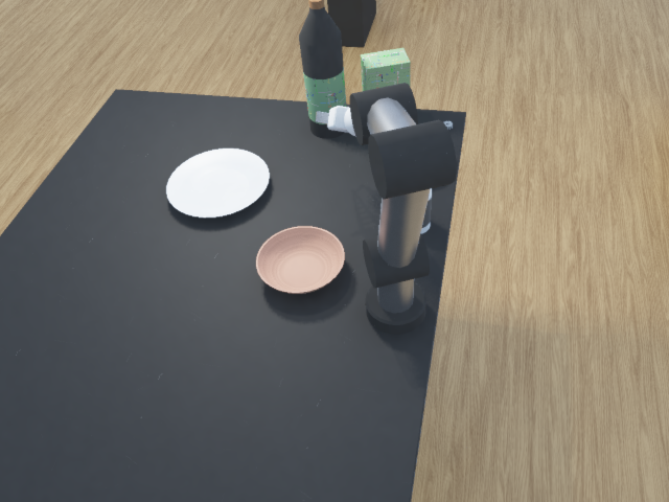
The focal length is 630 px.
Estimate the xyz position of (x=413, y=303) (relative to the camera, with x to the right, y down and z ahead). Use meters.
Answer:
(0.133, 0.089, 1.060)

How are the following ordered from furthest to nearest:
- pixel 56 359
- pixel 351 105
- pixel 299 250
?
pixel 299 250 > pixel 56 359 > pixel 351 105

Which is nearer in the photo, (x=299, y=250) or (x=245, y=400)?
(x=245, y=400)

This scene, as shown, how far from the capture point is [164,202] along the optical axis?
1.336m

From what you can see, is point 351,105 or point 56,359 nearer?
point 351,105

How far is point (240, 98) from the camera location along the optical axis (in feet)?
5.176

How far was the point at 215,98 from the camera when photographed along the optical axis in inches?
62.46

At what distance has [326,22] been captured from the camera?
1259 mm

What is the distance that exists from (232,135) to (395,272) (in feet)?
2.253

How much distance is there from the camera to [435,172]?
733 millimetres

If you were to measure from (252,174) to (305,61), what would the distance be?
26.3 centimetres

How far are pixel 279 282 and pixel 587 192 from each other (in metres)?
1.643

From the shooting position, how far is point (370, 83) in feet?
4.445

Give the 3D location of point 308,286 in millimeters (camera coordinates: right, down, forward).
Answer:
(-47, 64, 1144)

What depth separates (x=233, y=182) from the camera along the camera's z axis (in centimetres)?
135.6

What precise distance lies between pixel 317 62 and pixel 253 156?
0.246 metres

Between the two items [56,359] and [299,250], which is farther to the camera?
[299,250]

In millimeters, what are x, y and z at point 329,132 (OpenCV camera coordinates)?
(-11, -269, 1427)

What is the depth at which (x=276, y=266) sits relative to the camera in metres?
1.178

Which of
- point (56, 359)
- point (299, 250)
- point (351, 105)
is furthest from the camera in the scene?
point (299, 250)

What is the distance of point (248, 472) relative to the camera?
0.920 m

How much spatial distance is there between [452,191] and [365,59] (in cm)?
34.7

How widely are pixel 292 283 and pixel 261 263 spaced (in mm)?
69
